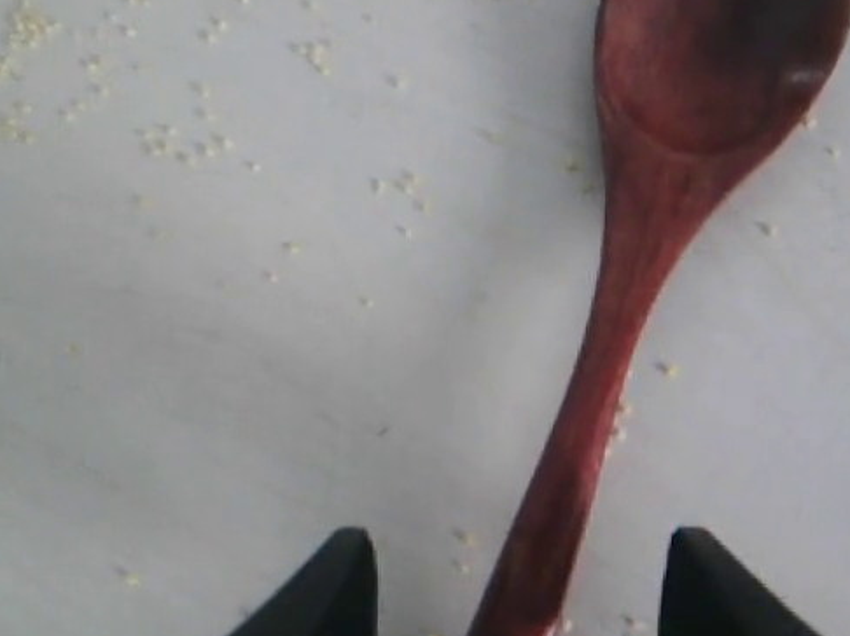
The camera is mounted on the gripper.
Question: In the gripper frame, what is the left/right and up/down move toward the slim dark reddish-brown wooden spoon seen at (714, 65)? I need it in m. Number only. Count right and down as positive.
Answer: [0.033, -0.068]

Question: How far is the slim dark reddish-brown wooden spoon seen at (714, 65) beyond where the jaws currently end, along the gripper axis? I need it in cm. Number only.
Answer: 5.3

